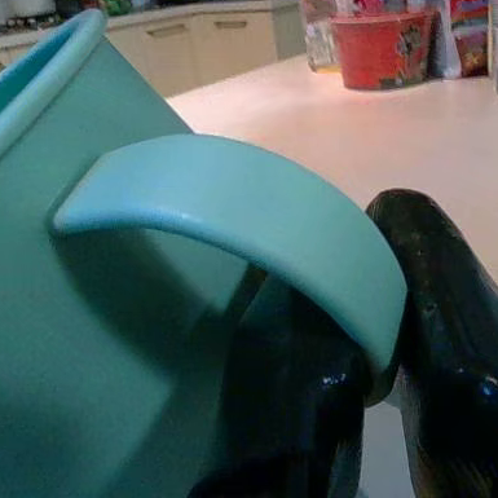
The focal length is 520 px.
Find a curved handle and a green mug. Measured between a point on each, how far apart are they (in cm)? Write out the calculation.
Curved handle: pixel (230, 194), depth ~ 6.1 cm
Green mug: pixel (92, 236), depth ~ 6.8 cm
Gap in the image plane ~ 2.0 cm
Depth gap = 6.8 - 6.1 = 0.7 cm
Total distance = sqrt(gap in the image plane**2 + depth gap**2) = sqrt(2.0**2 + 0.7**2) = 2.1 cm
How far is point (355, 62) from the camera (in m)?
0.609
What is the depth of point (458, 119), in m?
0.489
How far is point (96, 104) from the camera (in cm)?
7.6
